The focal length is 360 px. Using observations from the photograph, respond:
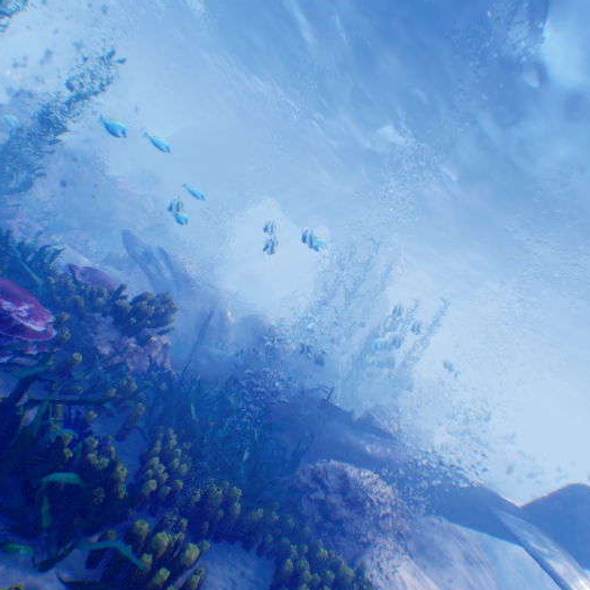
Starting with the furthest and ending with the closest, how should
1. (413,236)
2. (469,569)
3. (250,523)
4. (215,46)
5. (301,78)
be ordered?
(413,236) → (215,46) → (301,78) → (469,569) → (250,523)

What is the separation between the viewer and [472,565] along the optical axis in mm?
7941

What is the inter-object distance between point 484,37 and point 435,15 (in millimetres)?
1635

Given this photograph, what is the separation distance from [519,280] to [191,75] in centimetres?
2814

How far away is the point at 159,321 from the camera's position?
761 centimetres

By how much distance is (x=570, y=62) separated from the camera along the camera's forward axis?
9005mm

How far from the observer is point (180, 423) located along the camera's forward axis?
6470 millimetres

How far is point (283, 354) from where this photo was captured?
15.4 m

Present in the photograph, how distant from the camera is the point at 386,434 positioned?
9.36 meters

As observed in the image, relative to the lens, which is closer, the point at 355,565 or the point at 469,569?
the point at 355,565

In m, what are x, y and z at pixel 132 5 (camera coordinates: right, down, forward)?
(-10.37, -18.58, 22.17)

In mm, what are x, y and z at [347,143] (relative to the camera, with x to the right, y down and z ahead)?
(3226, -9233, 21048)

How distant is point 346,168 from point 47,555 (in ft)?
80.2

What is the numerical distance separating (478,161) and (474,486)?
41.9 feet

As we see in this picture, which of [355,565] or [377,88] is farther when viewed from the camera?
[377,88]

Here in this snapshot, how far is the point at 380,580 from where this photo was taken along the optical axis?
5606mm

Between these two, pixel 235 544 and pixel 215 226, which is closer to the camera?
pixel 235 544

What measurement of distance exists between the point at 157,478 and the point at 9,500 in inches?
62.5

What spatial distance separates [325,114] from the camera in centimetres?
1955

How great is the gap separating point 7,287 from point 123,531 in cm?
341

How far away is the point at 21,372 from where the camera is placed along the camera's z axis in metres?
4.15

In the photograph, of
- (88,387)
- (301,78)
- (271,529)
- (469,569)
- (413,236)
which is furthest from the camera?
(413,236)

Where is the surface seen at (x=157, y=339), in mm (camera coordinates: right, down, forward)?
(-2839, 901, 7693)
